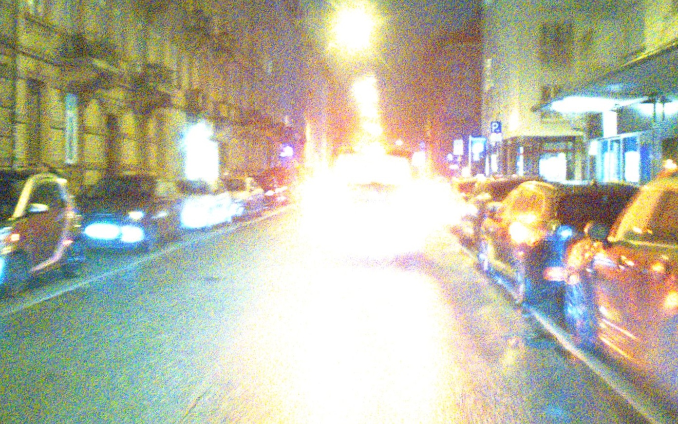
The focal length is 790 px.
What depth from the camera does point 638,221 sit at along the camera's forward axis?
6.30 meters

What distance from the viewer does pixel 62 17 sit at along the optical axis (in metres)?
22.4

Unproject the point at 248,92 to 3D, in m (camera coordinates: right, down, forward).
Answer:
(-6.23, -7.86, 53.92)

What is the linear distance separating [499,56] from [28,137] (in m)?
34.4

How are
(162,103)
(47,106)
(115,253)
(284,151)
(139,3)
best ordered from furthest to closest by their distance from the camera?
(284,151) > (162,103) > (139,3) > (47,106) > (115,253)

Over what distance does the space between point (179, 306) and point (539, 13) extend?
3556 centimetres

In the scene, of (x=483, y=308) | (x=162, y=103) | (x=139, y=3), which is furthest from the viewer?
(x=162, y=103)

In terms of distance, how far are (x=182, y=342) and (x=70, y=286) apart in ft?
14.3

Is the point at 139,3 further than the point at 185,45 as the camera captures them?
No

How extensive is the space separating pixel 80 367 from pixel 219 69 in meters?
38.9

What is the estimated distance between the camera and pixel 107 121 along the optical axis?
2613 cm

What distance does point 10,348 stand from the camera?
718 centimetres

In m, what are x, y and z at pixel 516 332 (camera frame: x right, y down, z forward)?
(1.80, 1.16, 8.05)

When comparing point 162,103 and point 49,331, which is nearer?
point 49,331

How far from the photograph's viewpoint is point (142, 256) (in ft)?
47.7

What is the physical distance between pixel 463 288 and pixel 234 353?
4.59m

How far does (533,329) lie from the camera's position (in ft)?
26.4

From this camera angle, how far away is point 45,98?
21.5 metres

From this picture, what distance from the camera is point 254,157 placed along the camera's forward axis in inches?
2171

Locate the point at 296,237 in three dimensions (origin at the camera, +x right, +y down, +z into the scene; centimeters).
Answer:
(-98, 55, 1806)

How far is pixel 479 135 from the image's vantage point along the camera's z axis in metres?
30.1

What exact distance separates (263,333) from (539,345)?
2626 millimetres
